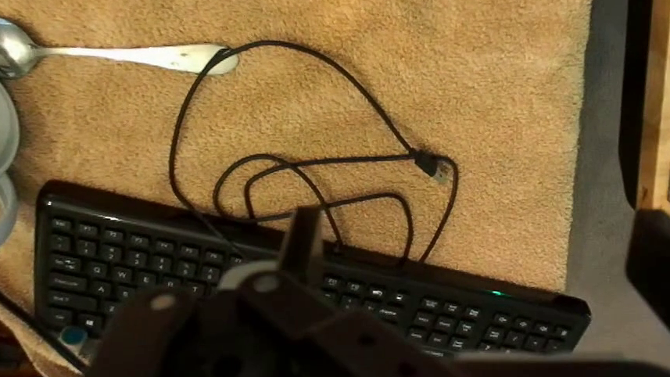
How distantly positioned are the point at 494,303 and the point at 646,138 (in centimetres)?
19.1

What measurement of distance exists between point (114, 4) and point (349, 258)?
25.3 cm

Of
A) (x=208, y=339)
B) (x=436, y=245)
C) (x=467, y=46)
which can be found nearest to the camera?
(x=208, y=339)

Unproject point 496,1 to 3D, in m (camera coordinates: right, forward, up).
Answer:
(0.112, 0.387, 0.129)

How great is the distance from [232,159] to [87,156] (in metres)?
0.108

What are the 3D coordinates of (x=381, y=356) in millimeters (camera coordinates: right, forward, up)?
(7, 88, -25)

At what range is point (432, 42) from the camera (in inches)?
15.72

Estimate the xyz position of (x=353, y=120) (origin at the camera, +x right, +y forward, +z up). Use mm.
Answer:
(14, 425, 51)

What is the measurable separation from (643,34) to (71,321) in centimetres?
52.9

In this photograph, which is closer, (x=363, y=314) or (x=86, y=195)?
(x=363, y=314)

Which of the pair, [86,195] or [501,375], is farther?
[86,195]

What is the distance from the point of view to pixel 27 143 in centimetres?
43.6

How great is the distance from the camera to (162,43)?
15.88 inches

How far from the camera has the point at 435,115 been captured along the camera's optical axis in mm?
422

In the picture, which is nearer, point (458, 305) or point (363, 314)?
point (363, 314)

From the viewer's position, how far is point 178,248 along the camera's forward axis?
457 millimetres

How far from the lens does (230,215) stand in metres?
0.463

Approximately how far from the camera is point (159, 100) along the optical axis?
16.59 inches

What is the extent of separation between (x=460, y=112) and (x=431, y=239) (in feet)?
0.361

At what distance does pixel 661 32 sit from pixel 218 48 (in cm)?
33.7

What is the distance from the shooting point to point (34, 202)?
17.96 inches

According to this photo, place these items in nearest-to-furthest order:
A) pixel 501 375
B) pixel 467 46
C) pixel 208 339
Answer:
pixel 501 375
pixel 208 339
pixel 467 46

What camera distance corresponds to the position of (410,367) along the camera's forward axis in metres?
0.085
